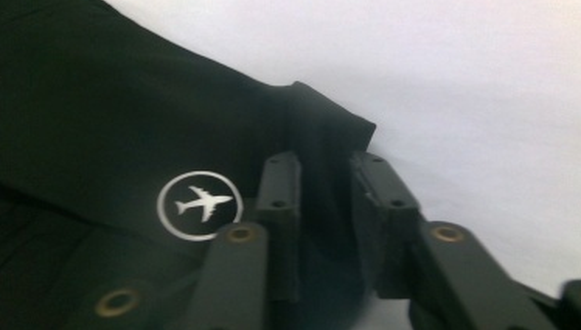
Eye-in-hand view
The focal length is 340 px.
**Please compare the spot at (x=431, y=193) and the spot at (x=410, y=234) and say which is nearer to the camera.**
The spot at (x=410, y=234).

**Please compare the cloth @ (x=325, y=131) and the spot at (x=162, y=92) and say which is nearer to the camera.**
The cloth @ (x=325, y=131).

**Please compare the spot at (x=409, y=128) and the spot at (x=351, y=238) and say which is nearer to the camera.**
The spot at (x=351, y=238).

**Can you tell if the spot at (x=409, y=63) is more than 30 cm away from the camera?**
No.

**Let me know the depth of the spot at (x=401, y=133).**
About 12.7 cm.

